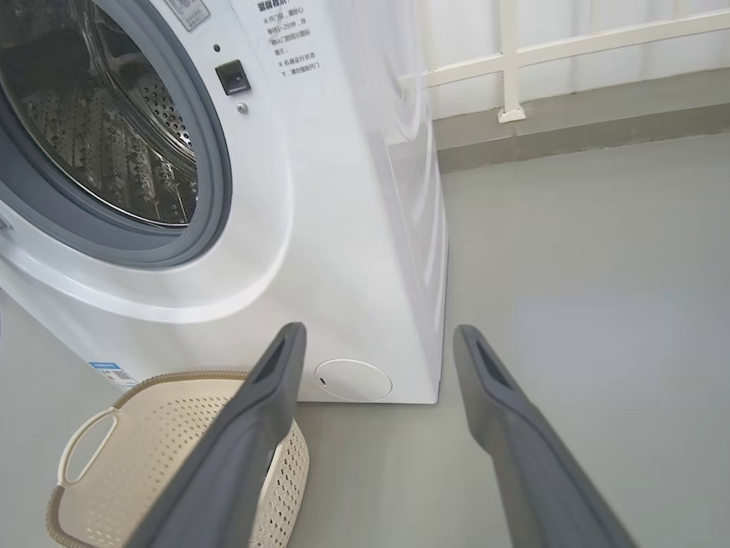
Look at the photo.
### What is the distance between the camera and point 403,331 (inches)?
16.9 inches, roughly.

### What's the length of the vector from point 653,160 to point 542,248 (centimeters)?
approx 38.9 centimeters

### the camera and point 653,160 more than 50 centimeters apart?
Yep.

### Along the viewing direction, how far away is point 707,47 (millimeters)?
Around 903 millimeters.

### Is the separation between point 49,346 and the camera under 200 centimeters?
Yep.

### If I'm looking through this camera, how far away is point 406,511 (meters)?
Depth: 0.442 meters.

